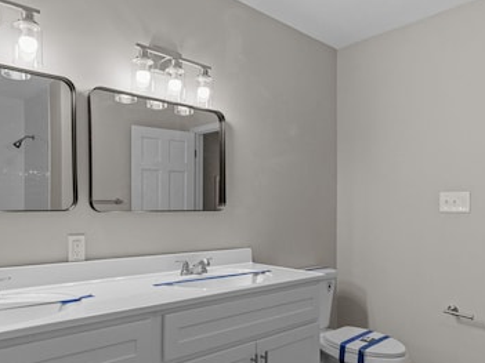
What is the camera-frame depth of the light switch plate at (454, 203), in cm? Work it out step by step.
Opposite edges: (438, 202), (470, 202)
Actual size parallel to the image plane ≈ 18.8 cm
Size in pixels = 470 - 438 = 32 px
Focal length ≈ 420 px
Distance from the camera = focal length · actual size / size in pixels = 420 · 18.8 / 32 = 246.8 cm
